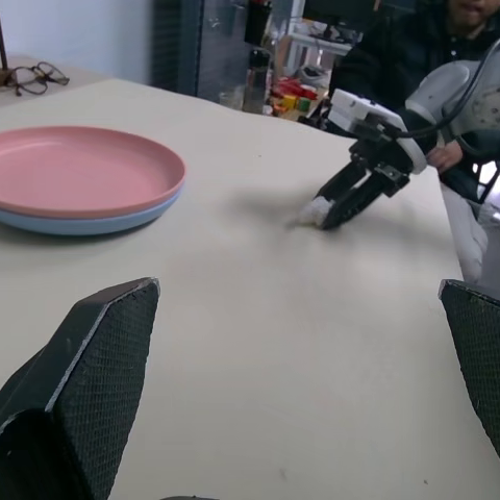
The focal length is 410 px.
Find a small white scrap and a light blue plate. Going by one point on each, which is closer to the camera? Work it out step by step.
Small white scrap: at (314, 214), depth ≈ 40.3 cm
Light blue plate: at (38, 224), depth ≈ 29.7 cm
Comparison: 29.7 < 40.3
Closer: light blue plate
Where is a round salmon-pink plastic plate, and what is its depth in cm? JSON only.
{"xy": [64, 172], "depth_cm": 40.0}
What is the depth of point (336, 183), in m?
0.40
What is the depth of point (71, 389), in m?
0.06
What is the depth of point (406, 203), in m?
0.49
